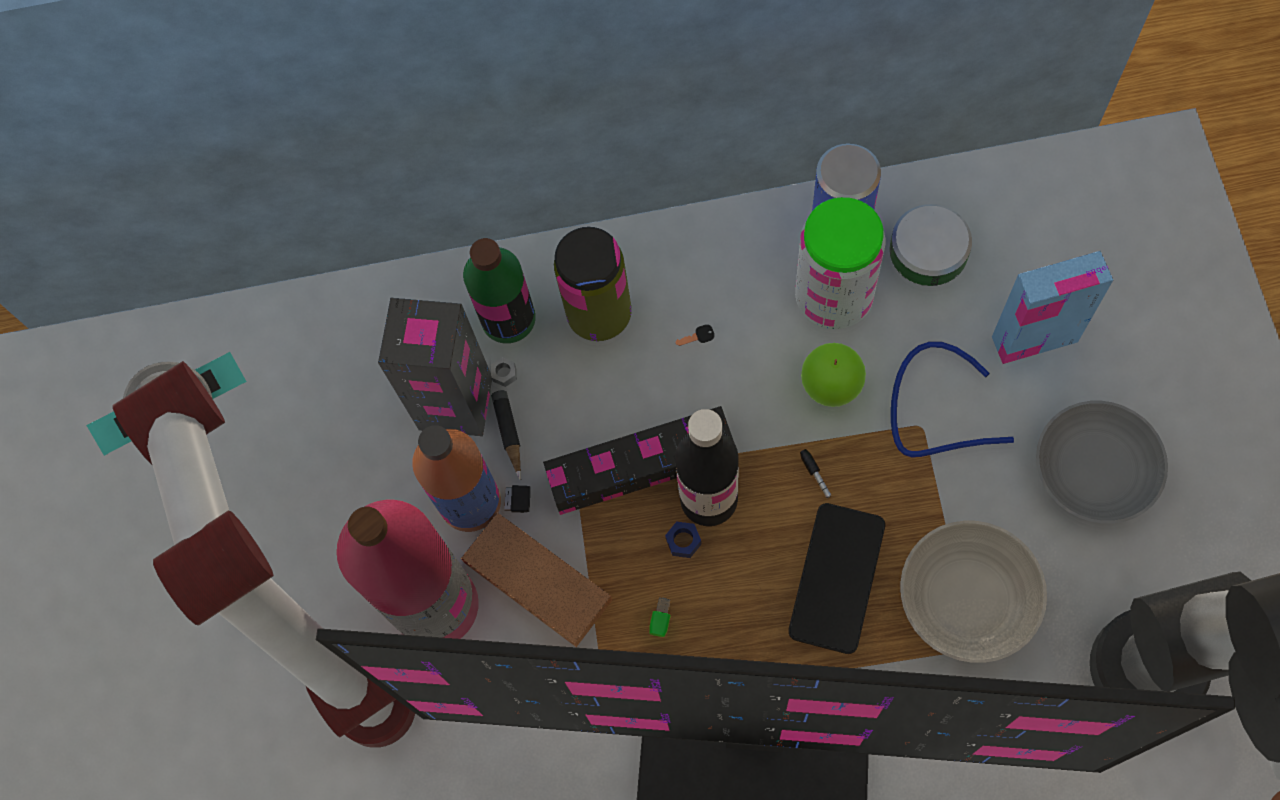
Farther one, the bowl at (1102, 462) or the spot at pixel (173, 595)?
From the camera's viewpoint, the farther of the bowl at (1102, 462) and the spot at pixel (173, 595) is the bowl at (1102, 462).
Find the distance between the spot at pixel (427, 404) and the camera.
Along the camera's viewing axis, the spot at pixel (427, 404) is 150 centimeters out.
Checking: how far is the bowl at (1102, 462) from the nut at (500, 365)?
As the crow flies, the bowl at (1102, 462) to the nut at (500, 365) is 64 centimeters.
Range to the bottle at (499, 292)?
The bottle at (499, 292) has a depth from the camera of 150 centimeters.
